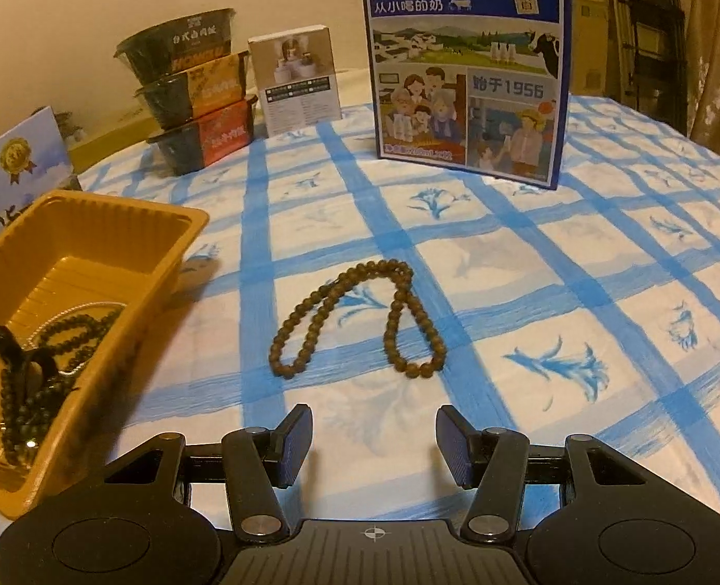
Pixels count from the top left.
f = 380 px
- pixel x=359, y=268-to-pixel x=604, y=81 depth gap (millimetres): 457
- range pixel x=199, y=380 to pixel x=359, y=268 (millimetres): 141
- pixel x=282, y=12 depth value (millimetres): 945
